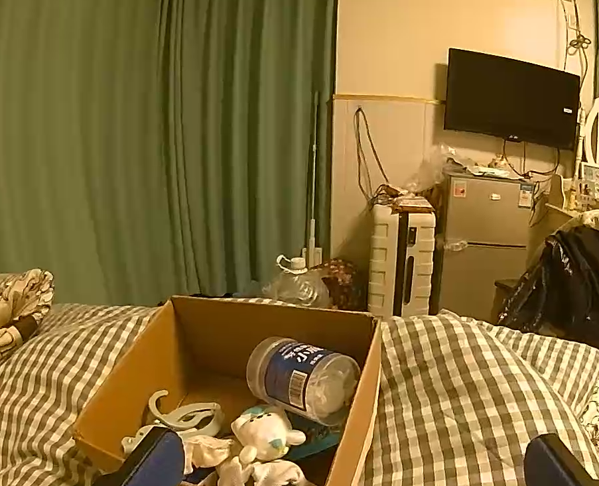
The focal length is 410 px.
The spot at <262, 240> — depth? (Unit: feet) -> Close to 7.5 feet.
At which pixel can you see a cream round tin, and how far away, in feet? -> I'd need a view that shows the cream round tin, and this one doesn't.
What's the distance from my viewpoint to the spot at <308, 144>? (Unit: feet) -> Its depth is about 7.1 feet.
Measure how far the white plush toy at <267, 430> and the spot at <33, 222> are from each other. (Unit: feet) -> The distance is about 4.2 feet.
